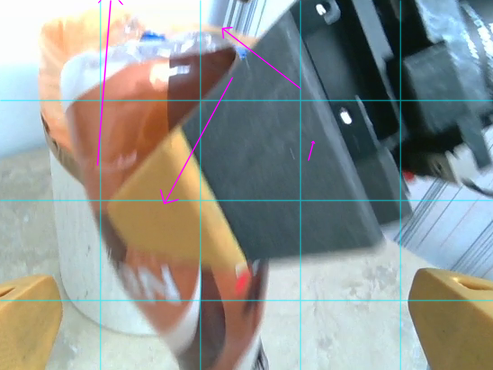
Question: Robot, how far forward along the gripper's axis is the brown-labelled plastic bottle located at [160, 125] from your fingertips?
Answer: ~22 mm

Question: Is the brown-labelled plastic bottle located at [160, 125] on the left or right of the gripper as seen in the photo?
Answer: Left

